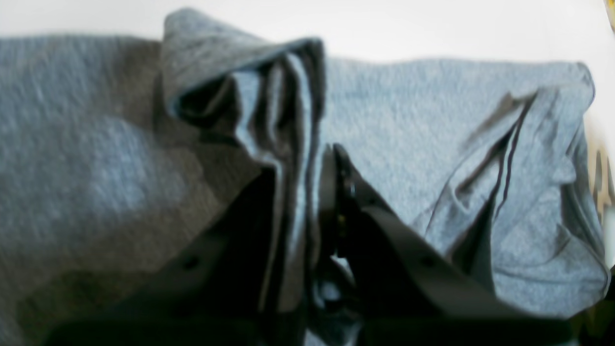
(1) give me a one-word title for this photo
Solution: fabric
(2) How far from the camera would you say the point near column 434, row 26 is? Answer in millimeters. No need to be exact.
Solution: 199 millimetres.
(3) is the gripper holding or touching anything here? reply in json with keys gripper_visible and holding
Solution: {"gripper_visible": false, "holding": null}
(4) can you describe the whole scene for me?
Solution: a piece of grey cloth, probably a garment, lies rumpled across a white surface and fills most of the view. a bunched, twisted fold runs down the middle with deep dark shadows around it, and another raised fold sits on the right. a bit of something yellowish shows in the top right corner.
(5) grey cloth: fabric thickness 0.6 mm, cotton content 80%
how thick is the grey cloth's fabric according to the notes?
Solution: the grey cloth's fabric is listed as 0.6 mm thick.
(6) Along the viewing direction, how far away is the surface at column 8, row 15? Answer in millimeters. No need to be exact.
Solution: 114 millimetres.
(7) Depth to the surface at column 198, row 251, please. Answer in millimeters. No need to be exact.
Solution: 66 millimetres.
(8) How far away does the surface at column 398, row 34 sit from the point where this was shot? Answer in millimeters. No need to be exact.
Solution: 186 millimetres.
